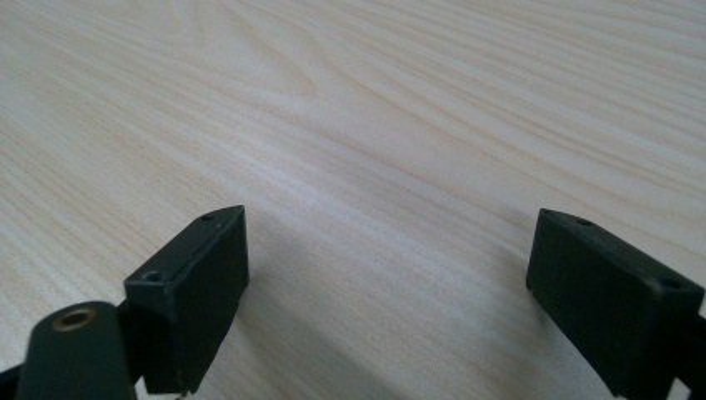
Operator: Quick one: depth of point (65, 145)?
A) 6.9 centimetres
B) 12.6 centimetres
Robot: B
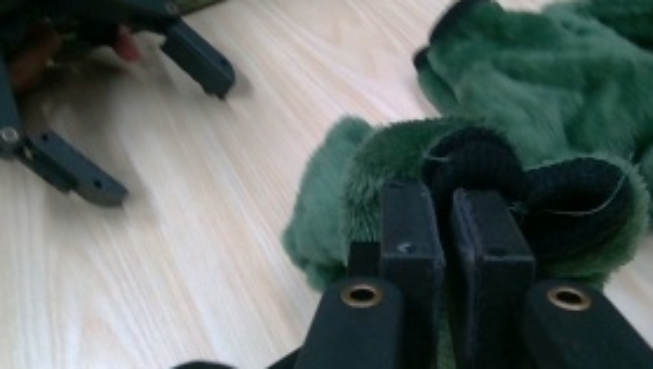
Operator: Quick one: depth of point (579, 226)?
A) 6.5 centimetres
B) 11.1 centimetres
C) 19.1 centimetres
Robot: B
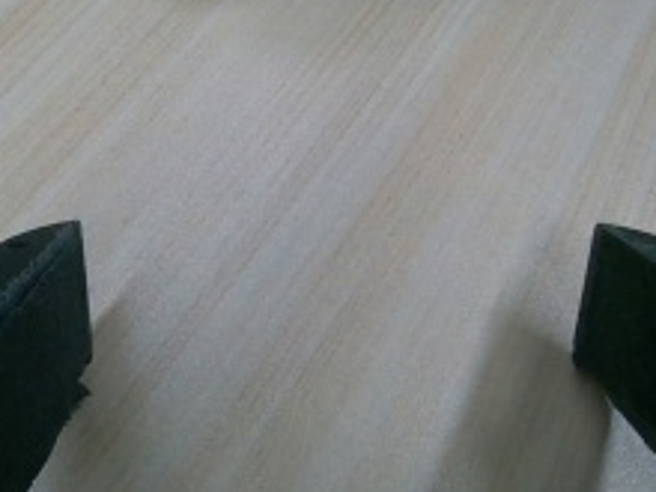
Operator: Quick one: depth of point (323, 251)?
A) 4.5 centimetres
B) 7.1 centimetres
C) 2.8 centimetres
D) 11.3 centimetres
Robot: D
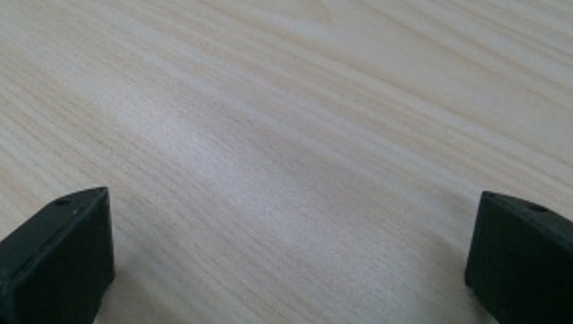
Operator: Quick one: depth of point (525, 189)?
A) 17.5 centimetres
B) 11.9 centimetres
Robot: B
